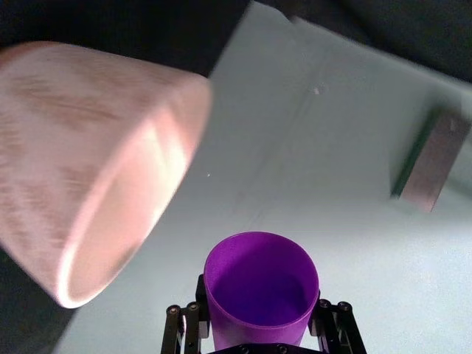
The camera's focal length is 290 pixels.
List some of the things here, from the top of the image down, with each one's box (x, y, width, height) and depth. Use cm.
- pink cup: [0, 42, 211, 266], 9.9 cm
- brown rectangular block: [392, 111, 79, 101], 73.4 cm

